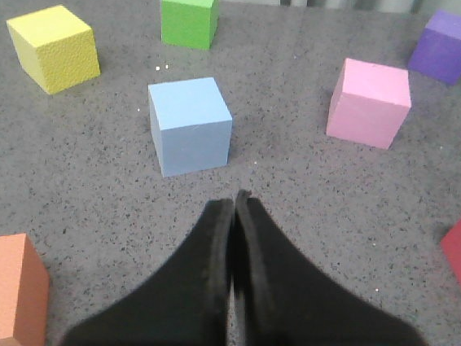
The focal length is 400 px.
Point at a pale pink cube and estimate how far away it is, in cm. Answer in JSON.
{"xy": [370, 105], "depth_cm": 37.1}
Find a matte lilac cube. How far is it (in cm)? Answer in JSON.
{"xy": [450, 38], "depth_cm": 46.4}
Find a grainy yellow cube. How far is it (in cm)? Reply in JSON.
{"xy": [54, 42], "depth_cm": 38.6}
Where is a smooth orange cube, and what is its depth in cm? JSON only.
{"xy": [10, 277], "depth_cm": 22.1}
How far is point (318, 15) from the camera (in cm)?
59.5
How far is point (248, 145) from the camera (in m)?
0.392
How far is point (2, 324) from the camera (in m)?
0.204
